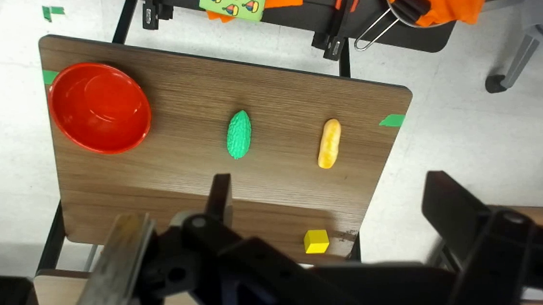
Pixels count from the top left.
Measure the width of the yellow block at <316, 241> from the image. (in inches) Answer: 2.3 in
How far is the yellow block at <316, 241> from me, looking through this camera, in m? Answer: 0.782 m
